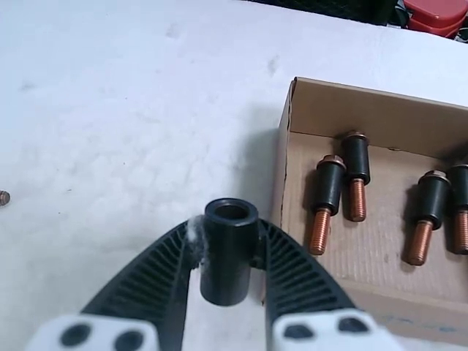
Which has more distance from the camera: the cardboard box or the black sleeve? cardboard box
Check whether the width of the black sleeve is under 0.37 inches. No.
